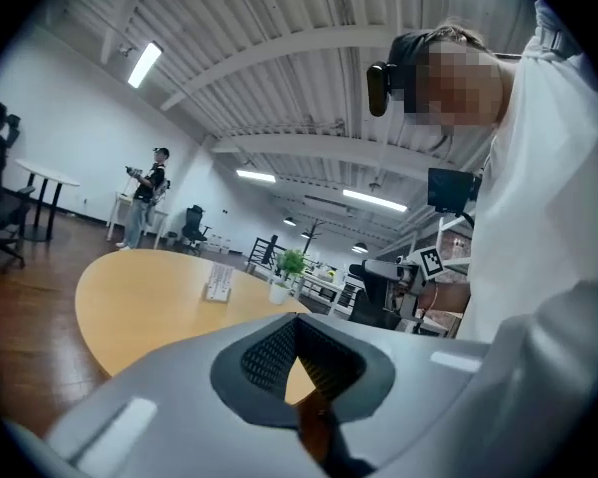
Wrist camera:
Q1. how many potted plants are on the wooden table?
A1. just one

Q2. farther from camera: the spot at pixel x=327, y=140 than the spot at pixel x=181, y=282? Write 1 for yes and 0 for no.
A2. 1

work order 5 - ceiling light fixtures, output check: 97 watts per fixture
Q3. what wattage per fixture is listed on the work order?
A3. it lists 97 watts per fixture.

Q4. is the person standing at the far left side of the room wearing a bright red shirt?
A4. no, their shirt is dark.

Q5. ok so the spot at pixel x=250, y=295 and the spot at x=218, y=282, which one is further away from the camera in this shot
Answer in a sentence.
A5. The more distant is the spot at pixel x=250, y=295.

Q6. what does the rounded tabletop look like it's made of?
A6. it looks like light-colored wood or a wood laminate.

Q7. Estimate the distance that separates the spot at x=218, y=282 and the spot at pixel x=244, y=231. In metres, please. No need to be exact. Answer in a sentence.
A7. It's about 5.4m.

